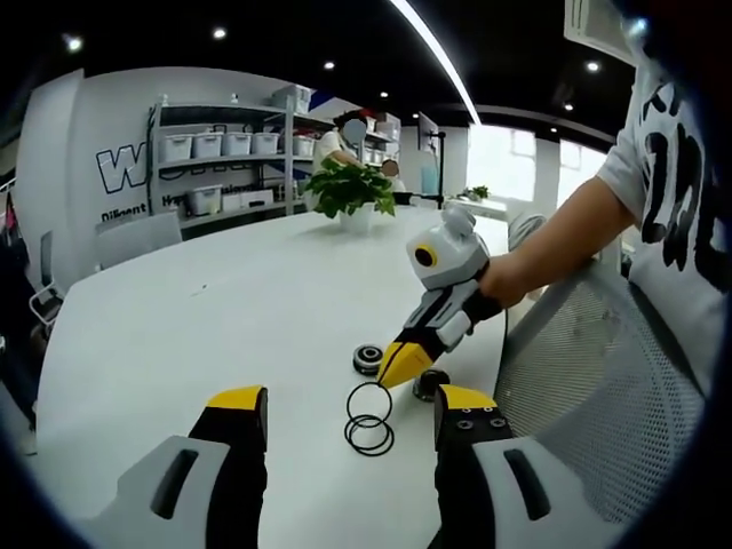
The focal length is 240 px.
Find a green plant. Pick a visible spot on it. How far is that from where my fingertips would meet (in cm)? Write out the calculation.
Where the fingertips would meet: pixel (368, 392), depth: about 11.6 cm
Green plant: pixel (344, 188), depth: about 86.7 cm
Forward = object depth - fingertip depth = 86.7 - 11.6 = 75.1 cm
Right of the fingertips: about -6.5 cm
Down from the fingertips: about -39.9 cm
Distance = sqrt(forward^2 + right^2 + down^2) = sqrt(75.1^2 + (-6.5)^2 + (-39.9)^2) = 85.3 cm
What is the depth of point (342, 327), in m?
0.38
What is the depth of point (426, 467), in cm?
16.8
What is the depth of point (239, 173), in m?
2.44
